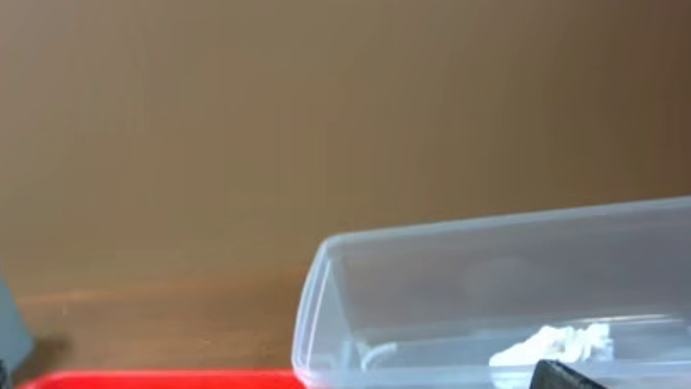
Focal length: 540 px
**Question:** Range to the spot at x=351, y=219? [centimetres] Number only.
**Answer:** 64.2

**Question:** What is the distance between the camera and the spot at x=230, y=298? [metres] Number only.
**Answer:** 0.598

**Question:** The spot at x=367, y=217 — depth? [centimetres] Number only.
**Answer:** 64.1

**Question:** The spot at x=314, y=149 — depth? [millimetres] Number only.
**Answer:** 613

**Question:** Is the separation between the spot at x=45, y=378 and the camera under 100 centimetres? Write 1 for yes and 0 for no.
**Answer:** 1

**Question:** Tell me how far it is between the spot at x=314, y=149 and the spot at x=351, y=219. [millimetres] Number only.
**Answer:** 94

